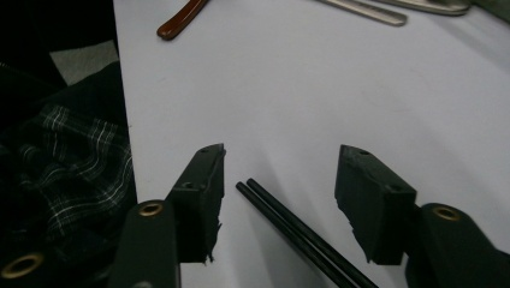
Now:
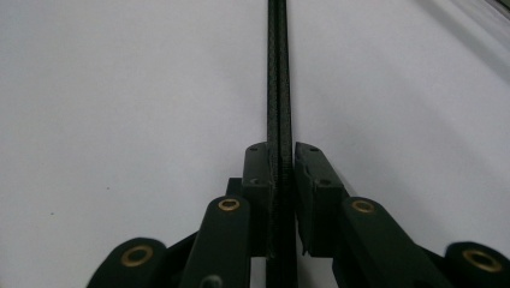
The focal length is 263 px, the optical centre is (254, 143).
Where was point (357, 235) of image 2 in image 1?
on the gripper
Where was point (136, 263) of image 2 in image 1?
on the gripper
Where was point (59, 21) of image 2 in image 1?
[248, 148]
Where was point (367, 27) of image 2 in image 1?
out of view
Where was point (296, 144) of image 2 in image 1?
on the gripper
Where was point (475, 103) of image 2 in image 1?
out of view
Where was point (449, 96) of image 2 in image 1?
out of view
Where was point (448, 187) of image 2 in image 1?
out of view
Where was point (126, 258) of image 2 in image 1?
on the gripper
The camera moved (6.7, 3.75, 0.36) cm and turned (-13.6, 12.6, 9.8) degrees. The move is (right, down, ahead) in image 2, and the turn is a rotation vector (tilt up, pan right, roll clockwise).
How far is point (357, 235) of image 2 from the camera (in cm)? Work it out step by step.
Match in image 1: it moves with the camera, so can't triangulate
Depth: about 5.8 cm
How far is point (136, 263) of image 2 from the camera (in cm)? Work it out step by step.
Match in image 1: it moves with the camera, so can't triangulate
Depth: about 5.3 cm
